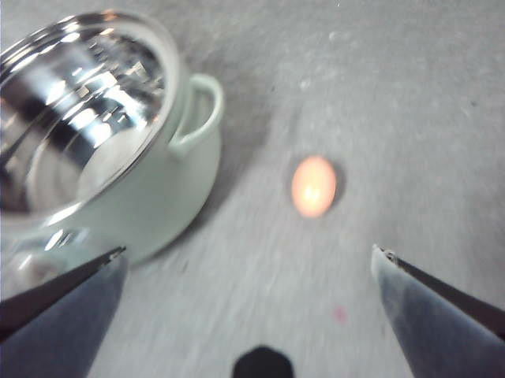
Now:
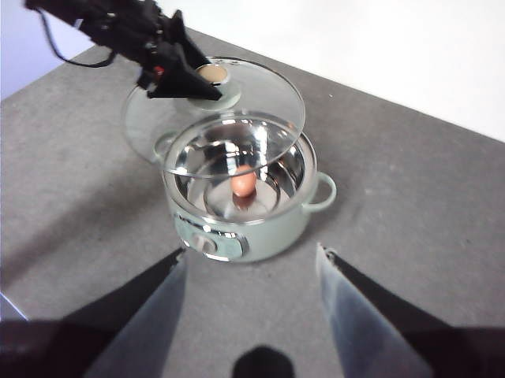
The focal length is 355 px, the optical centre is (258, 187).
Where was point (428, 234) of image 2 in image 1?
[409, 115]
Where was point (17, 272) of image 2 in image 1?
out of view
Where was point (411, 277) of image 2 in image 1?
[399, 192]
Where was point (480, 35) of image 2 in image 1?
out of view
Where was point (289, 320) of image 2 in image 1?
[227, 329]
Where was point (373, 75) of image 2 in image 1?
out of view
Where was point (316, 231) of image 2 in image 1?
[242, 172]
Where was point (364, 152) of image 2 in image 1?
[285, 29]
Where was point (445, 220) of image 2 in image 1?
[429, 83]
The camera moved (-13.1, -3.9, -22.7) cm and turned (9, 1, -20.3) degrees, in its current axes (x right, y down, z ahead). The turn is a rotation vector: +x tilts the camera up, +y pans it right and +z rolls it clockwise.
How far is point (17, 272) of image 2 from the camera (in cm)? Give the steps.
Same point in image 1: out of view, so can't triangulate
Estimated depth ≈ 57.6 cm
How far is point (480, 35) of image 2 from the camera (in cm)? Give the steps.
Same point in image 1: out of view, so can't triangulate
Estimated depth ≈ 63.9 cm
